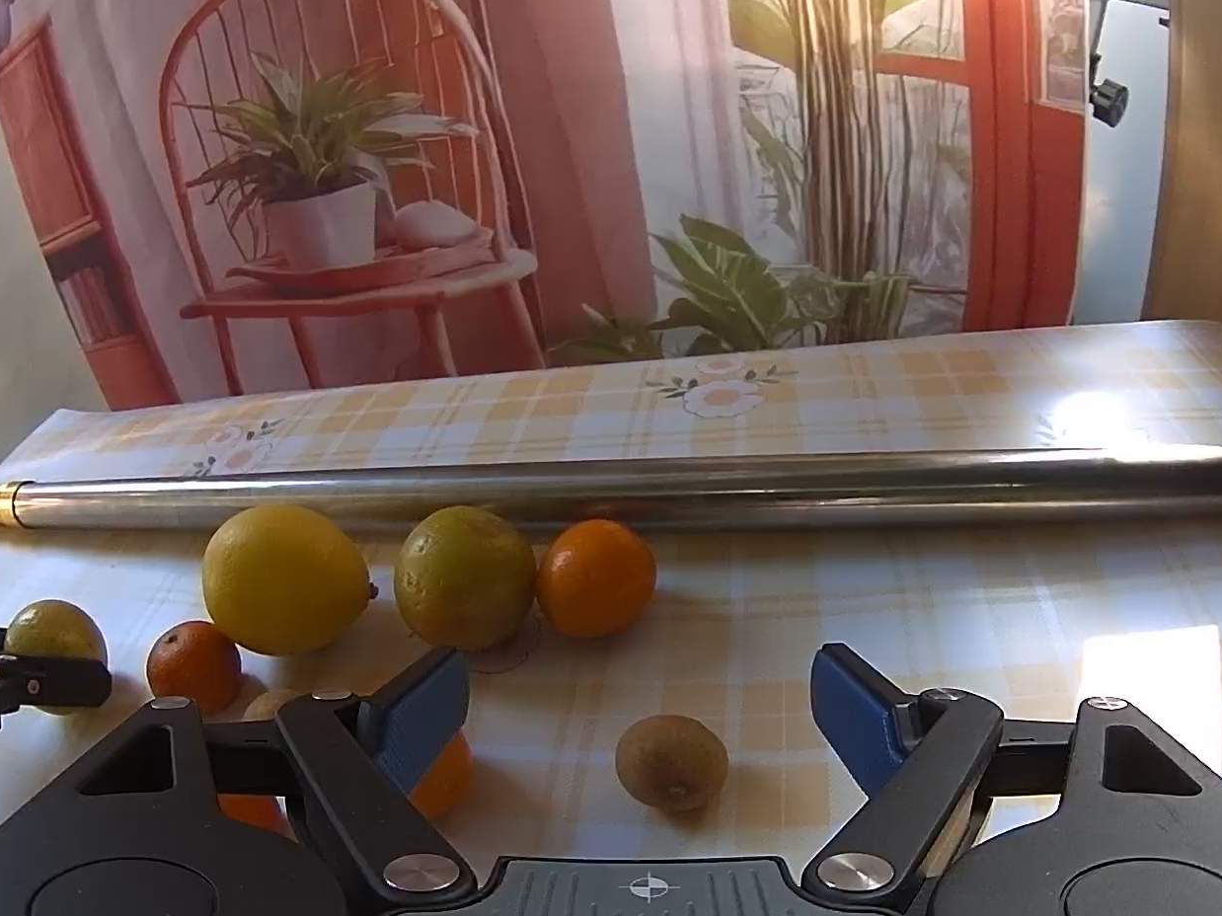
the kiwi width across = 30 mm
lens-to-kiwi distance = 179 mm
depth to the glossy yellow-checked tablecloth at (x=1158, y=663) = 192 mm
the glossy yellow-checked tablecloth ↔ the kiwi at (x=671, y=760) distance = 160 mm
